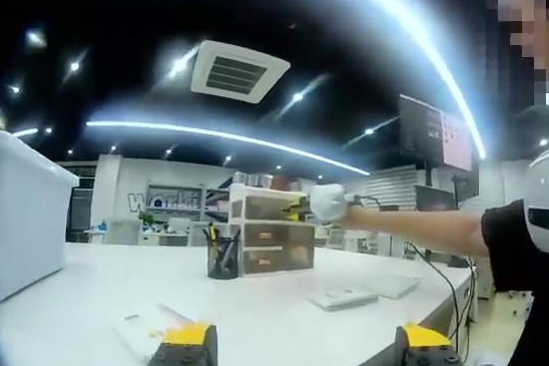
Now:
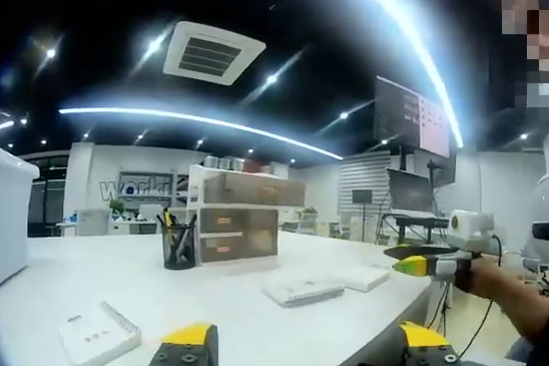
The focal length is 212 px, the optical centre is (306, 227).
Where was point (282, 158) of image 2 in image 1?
[309, 175]
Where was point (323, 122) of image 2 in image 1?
[349, 139]
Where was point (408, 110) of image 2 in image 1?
[431, 127]
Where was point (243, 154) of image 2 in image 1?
[271, 171]
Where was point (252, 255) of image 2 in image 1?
[291, 268]
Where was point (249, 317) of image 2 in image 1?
[298, 318]
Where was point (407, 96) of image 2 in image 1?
[429, 113]
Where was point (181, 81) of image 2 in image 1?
[208, 99]
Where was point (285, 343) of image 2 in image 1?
[332, 338]
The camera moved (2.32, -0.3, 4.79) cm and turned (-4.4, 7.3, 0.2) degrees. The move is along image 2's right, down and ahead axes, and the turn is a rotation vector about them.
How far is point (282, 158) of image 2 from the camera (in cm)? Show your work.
Same point in image 1: (309, 175)
Lens distortion: small
With the camera's turn undone = (309, 175) rotated by (4.4, -7.3, -0.2) degrees = (281, 157)
Disparity in x = 281 - 282 = -1 px, too small to triangulate
Depth by eye ~ 587.1 cm
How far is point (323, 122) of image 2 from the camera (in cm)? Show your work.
Same point in image 1: (349, 139)
Lens distortion: too large to triangulate
Depth by eye ~ 384.7 cm
